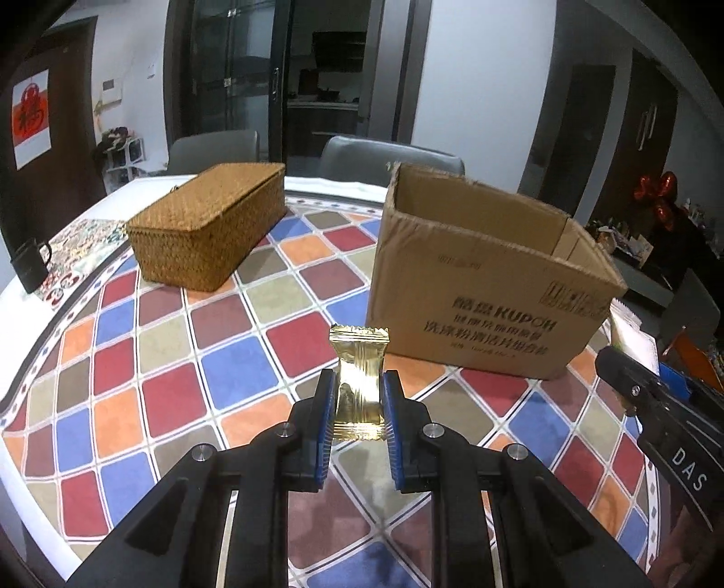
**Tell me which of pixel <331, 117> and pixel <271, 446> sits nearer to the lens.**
I'd say pixel <271, 446>.

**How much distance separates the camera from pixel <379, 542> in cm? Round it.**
Estimated at 15 centimetres.

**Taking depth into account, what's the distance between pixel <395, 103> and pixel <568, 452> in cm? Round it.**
Best guess: 147 centimetres.

